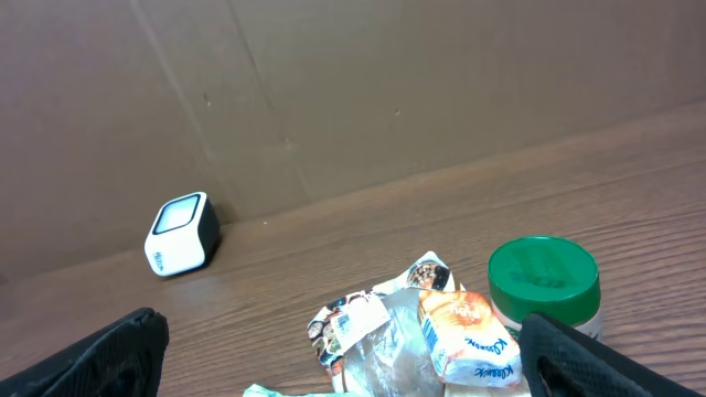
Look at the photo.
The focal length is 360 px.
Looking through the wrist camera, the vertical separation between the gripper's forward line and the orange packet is 11 centimetres down.
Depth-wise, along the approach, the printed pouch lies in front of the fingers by 17 centimetres.
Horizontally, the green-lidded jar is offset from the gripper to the right.
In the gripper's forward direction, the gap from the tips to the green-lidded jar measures 11 centimetres.
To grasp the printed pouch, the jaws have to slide right.
